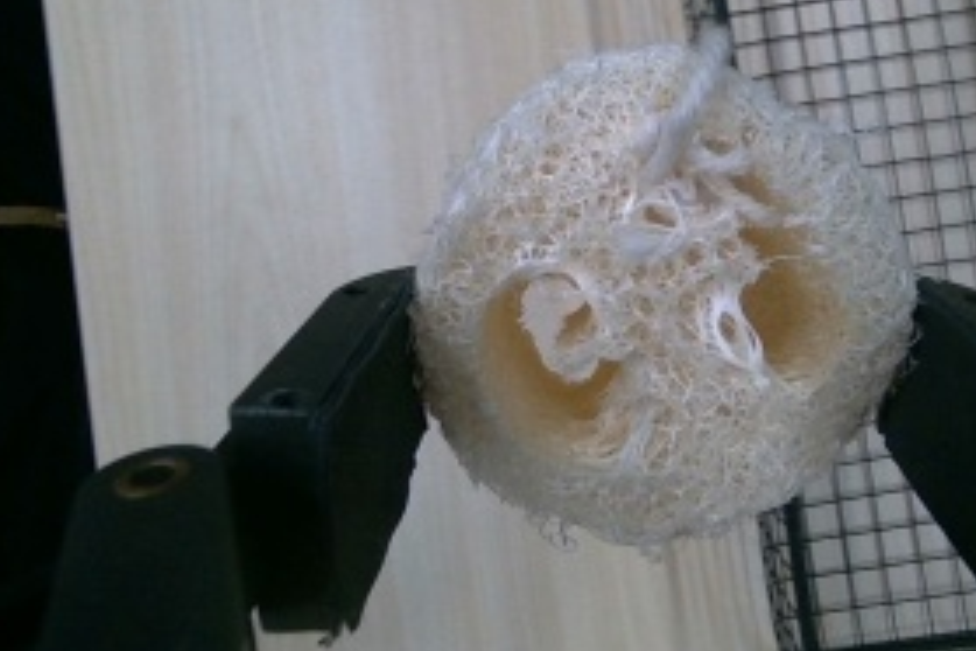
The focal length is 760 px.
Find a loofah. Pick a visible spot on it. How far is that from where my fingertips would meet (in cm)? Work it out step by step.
Where the fingertips would meet: at (639, 306), depth ~ 11.2 cm
Loofah: at (666, 285), depth ~ 7.5 cm
Ahead = object depth - fingertip depth = 7.5 - 11.2 = -3.7 cm
Right of the fingertips ~ 0.0 cm
Down from the fingertips ~ -0.4 cm
Total distance = sqrt(ahead**2 + right**2 + down**2) = sqrt((-3.7)**2 + 0.0**2 + (-0.4)**2) = 3.7 cm
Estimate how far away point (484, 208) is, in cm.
7.4
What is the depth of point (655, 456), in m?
0.077
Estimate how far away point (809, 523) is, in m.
0.275
